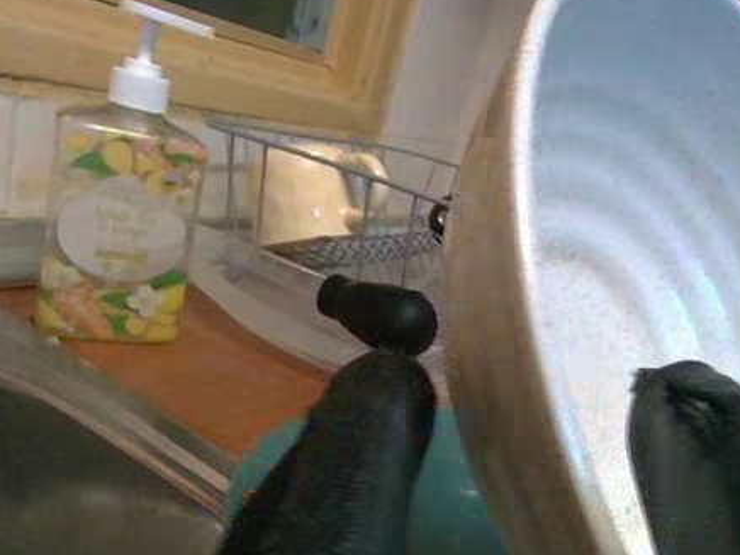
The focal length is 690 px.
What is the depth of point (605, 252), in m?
0.183
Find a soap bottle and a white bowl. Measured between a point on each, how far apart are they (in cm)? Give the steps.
Soap bottle: pixel (129, 167), depth ≈ 36.3 cm
White bowl: pixel (654, 162), depth ≈ 18.4 cm
Gap in the image plane ≈ 23.2 cm
Depth gap = 36.3 - 18.4 = 17.9 cm
Distance = √(gap in the image plane² + depth gap²) = √(23.2² + 17.9²) = 29.3 cm
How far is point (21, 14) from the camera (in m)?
0.422
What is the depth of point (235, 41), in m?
0.623
